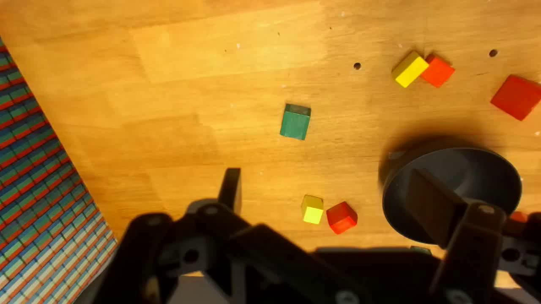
Question: When a scanner sweeps this picture from top to bottom, does it reach the red block at (340, 213) earlier than the small yellow block at (412, 66)? Return JSON.
Answer: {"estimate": "no"}

Question: Suppose the green block at (296, 120) is rotated so it points at the small yellow block at (412, 66). Does it then point right or left in the camera's view? Return JSON.
Answer: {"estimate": "right"}

Question: If a robot correctly reported which side of the small yellow block at (412, 66) the green block at (296, 120) is on, what did it report, right or left? Return JSON.
Answer: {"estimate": "left"}

